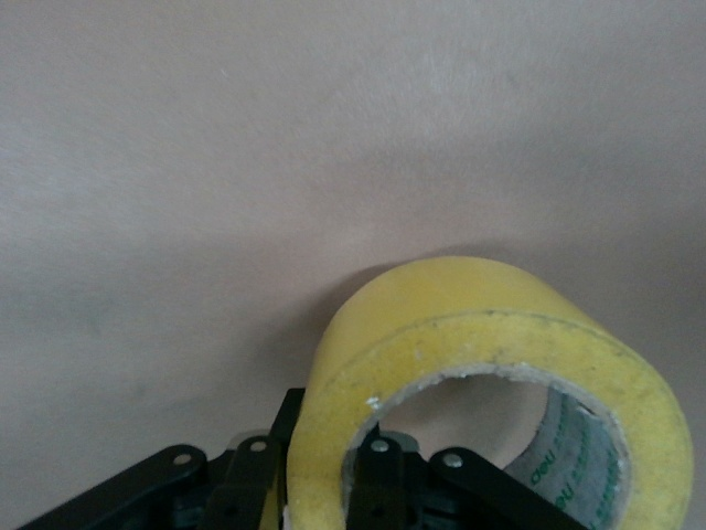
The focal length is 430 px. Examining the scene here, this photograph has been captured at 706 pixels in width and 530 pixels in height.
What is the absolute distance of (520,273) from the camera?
142mm

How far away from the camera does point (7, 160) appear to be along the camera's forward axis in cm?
15.0

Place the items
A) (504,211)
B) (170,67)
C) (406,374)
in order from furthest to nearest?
(504,211) > (170,67) > (406,374)

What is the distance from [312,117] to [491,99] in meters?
0.070

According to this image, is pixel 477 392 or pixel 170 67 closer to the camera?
pixel 170 67

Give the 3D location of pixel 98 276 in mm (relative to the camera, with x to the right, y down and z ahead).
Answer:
(-98, 3, 162)

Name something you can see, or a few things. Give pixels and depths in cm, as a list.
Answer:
- tape (485, 320): 10.3 cm

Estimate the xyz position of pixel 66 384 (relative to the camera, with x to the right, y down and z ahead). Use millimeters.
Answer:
(-115, 46, 168)

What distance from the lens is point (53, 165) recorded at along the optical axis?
15.3 centimetres

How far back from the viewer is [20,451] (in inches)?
6.72

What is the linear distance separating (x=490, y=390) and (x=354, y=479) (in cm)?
10.1

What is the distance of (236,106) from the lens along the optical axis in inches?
6.16

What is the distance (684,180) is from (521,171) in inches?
3.00

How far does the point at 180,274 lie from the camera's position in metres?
0.165

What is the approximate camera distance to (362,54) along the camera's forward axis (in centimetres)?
15.9

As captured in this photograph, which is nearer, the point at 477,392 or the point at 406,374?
the point at 406,374

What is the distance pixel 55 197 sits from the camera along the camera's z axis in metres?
0.155

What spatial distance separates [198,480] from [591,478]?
117 mm
